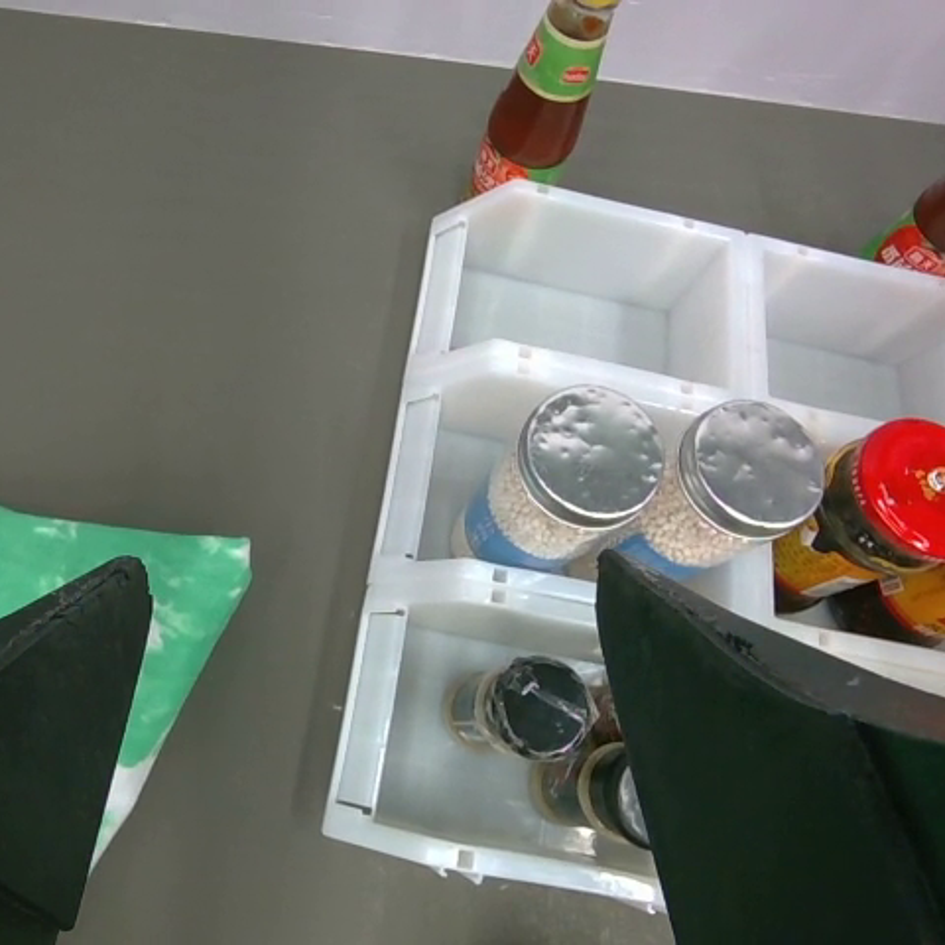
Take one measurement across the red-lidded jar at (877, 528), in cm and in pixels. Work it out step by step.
Physical size ~ 6.2 cm
Edges: (852, 444), (892, 574)
Size in pixels = sqrt((892 - 852)**2 + (574 - 444)**2) = 136 px
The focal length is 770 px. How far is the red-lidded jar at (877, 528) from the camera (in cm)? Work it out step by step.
Distance = focal length * physical size / size in pixels = 770 * 6.2 / 136 = 35.1 cm
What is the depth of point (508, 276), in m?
0.51
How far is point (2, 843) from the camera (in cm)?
9.2
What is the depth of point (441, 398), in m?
0.42
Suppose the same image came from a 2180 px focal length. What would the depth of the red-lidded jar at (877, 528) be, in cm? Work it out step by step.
Distance = focal length * physical size / size in pixels = 2180 * 6.2 / 136 = 99.4 cm
